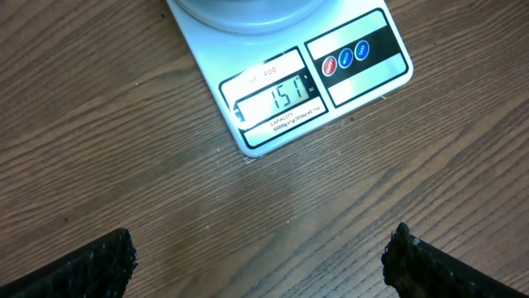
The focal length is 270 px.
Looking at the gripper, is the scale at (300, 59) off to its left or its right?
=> Right.
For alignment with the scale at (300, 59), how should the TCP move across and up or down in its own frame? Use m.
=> 0.027 meters to the right; 0.044 meters up.
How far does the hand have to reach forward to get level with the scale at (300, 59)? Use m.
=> Approximately 0.143 meters.
